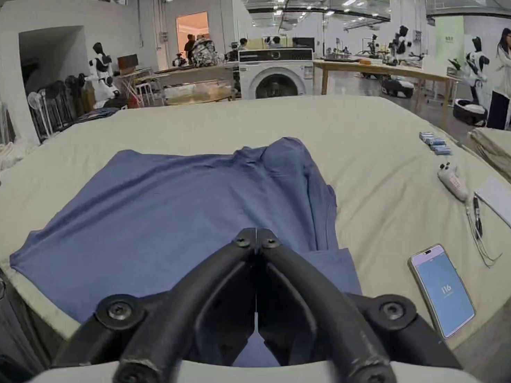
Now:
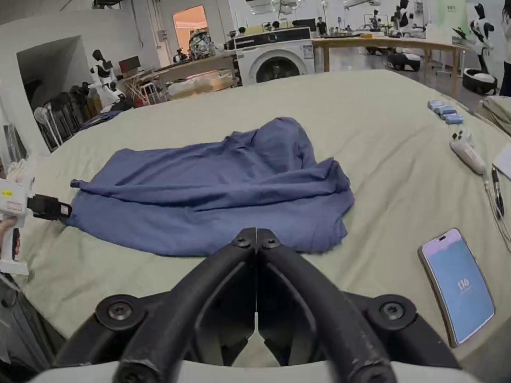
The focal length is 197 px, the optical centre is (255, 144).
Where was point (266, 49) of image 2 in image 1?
[268, 65]
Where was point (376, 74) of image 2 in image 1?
[373, 103]
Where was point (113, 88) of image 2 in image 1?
[109, 83]
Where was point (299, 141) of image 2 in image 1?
[305, 161]
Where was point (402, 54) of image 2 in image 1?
[397, 81]
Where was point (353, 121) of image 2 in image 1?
[351, 146]
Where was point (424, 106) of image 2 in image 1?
[416, 136]
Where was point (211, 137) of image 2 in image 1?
[219, 149]
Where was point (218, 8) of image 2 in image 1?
[222, 17]
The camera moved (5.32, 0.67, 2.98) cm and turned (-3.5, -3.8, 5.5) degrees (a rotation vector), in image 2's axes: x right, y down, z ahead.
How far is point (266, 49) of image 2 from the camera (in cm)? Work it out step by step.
Match in image 1: (268, 65)
Lens distortion: too large to triangulate
Depth ≈ 138.7 cm
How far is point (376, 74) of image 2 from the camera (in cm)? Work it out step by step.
Match in image 1: (373, 103)
Lens distortion: too large to triangulate
Depth ≈ 86.5 cm
